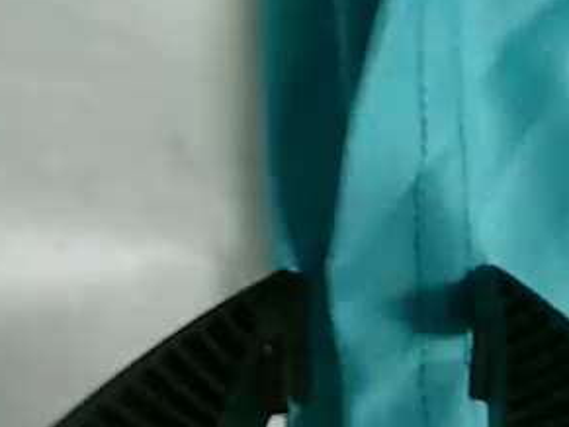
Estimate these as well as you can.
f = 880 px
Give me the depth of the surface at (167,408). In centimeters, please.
Around 10.2 cm.
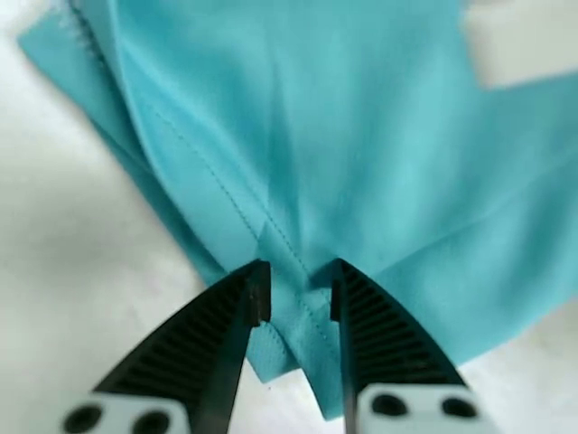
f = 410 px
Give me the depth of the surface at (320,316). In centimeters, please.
Around 13.9 cm.
